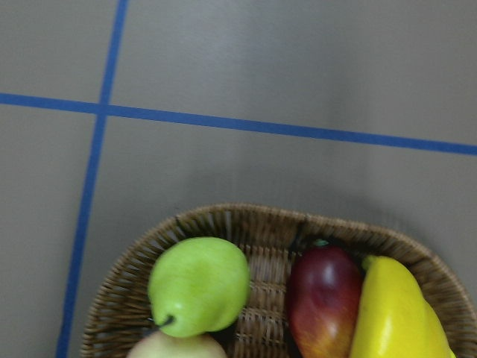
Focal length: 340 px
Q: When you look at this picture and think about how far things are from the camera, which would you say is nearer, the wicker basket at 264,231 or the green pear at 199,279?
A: The green pear.
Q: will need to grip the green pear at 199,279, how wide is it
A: Approx. 2.9 inches.
